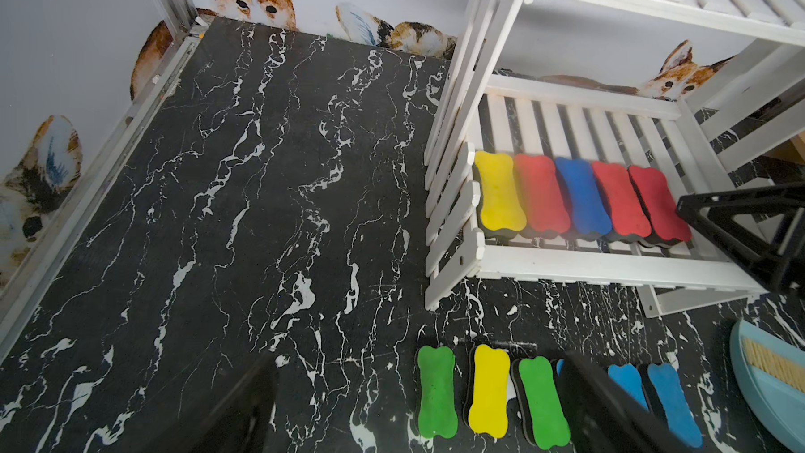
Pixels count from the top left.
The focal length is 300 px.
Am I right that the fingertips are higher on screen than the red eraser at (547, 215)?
no
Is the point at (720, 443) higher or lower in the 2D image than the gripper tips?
lower
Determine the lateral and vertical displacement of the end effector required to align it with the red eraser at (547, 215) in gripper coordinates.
4.0 inches right / 1.2 inches down
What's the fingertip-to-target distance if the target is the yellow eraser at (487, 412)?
9.8 inches
